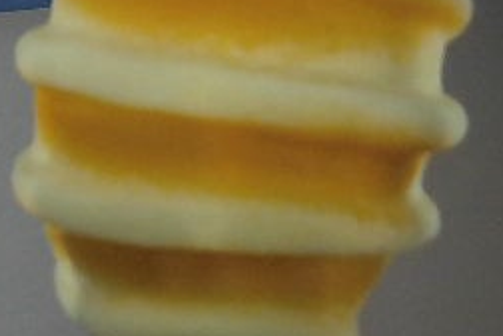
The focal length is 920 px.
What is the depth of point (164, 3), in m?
0.115
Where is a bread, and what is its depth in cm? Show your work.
Pixel: (246, 161)
Endpoints: (34, 114), (465, 127)
Apparent span = √((465 − 34)² + (127 − 114)²) = 431 px
Actual span ≈ 5.6 cm
Distance = focal length × actual span ÷ apparent span = 920 × 5.6 ÷ 431 = 12.0 cm
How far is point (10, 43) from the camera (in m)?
0.394
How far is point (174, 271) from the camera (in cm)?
11.6
